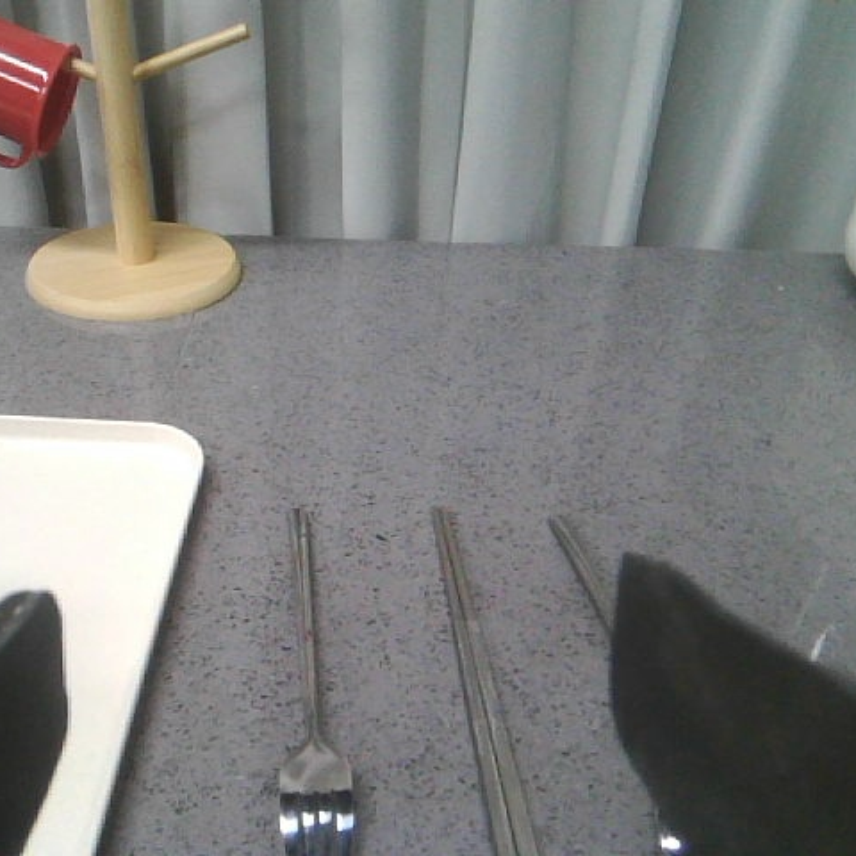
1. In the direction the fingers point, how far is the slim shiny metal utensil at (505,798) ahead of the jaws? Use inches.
Approx. 5.3 in.
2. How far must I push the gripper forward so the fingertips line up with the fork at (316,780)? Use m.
Approx. 0.136 m.
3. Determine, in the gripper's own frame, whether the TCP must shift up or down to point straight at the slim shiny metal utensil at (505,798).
Down.
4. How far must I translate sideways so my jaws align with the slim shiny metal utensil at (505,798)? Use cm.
Right 5.5 cm.
